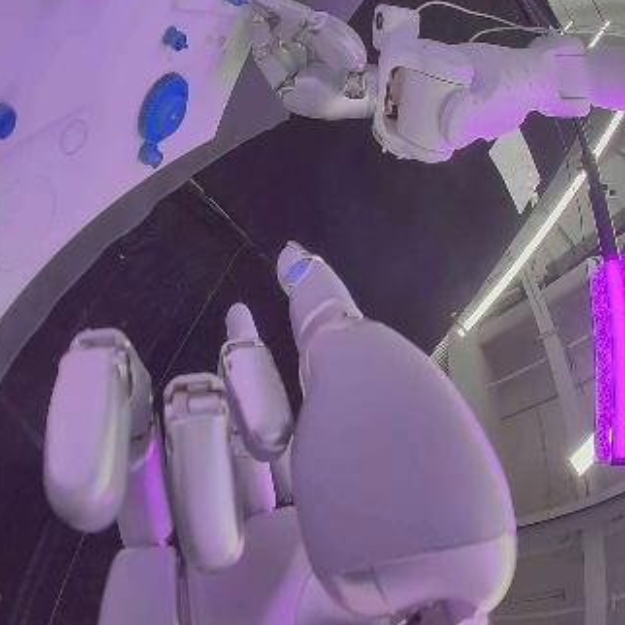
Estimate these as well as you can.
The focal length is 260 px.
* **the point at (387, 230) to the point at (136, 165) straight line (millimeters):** 960
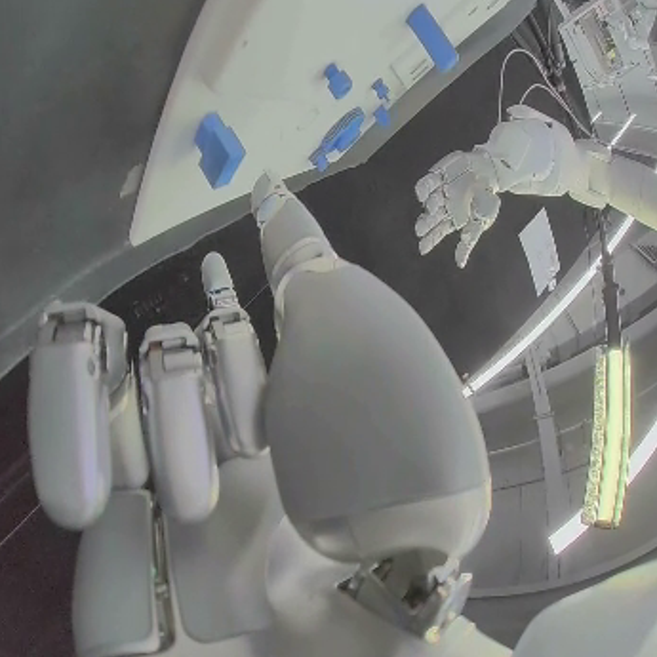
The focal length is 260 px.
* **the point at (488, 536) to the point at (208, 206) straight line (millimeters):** 3251
